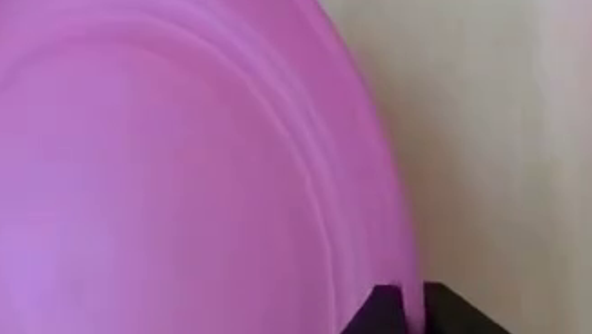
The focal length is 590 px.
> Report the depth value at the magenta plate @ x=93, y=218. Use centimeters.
Approximately 15.7 cm
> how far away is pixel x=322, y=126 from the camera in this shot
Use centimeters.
Approximately 13.1 cm
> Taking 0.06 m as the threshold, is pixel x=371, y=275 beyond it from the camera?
Yes
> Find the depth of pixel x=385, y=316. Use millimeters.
Approximately 87 mm
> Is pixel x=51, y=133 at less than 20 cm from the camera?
Yes
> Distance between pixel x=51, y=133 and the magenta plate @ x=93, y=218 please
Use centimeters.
Approximately 2.6 cm
